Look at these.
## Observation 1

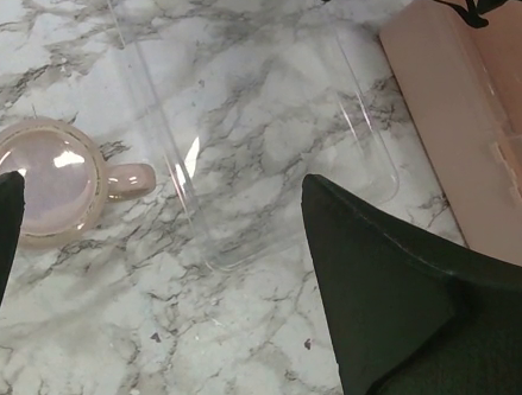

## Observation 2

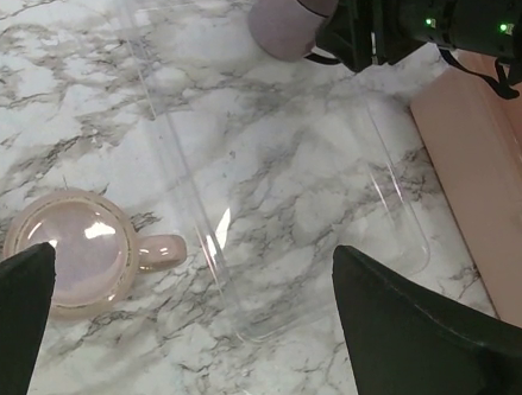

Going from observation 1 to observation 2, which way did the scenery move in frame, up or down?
Down
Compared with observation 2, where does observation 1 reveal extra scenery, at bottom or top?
Bottom
